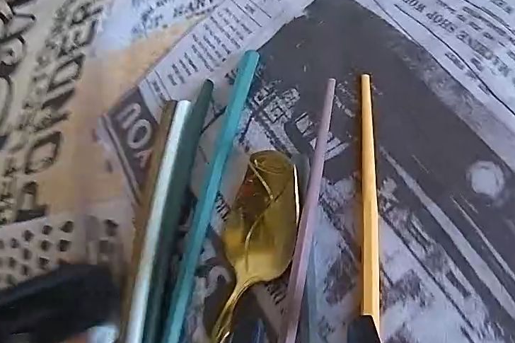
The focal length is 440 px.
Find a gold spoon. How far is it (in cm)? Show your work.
Position in the image: (259, 235)
Edges: (225, 253), (291, 261)
Span in the image = √((291 − 225)² + (261 − 253)²) = 66 px
Actual span ≈ 2.5 cm
Distance = focal length × actual span / span in the image = 440 × 2.5 / 66 = 16.7 cm
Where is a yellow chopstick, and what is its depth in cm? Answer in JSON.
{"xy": [368, 165], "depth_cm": 15.6}
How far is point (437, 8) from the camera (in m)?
0.169
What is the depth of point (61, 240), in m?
0.213
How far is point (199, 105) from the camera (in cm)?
19.7
